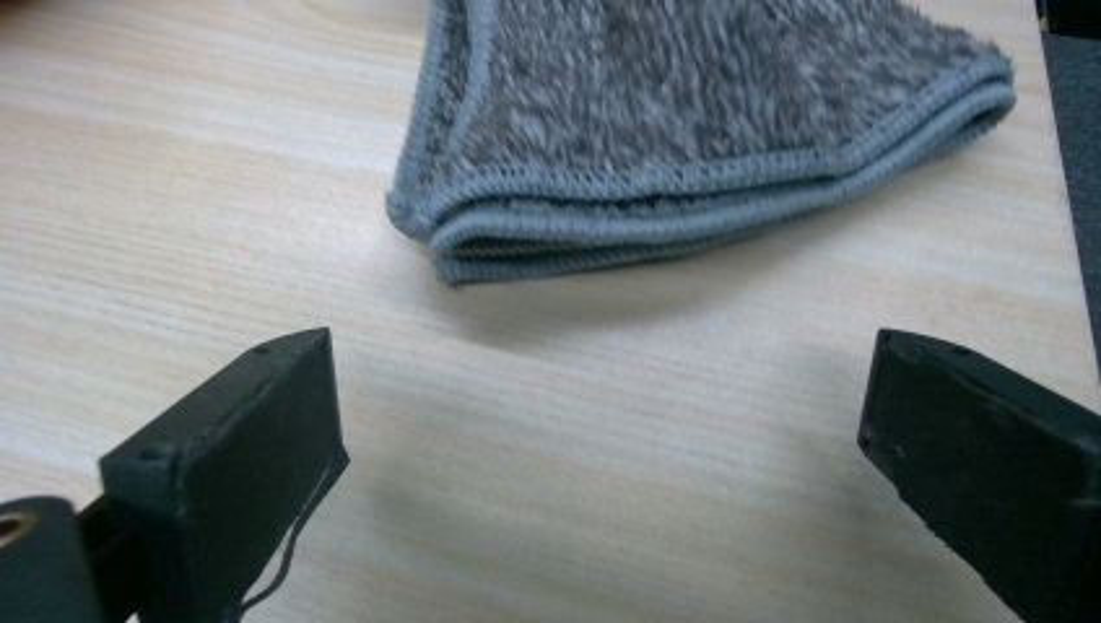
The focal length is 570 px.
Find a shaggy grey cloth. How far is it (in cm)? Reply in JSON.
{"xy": [637, 125], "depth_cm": 10.6}
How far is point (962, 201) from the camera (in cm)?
12.9
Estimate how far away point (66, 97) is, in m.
0.155
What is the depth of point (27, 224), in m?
0.133
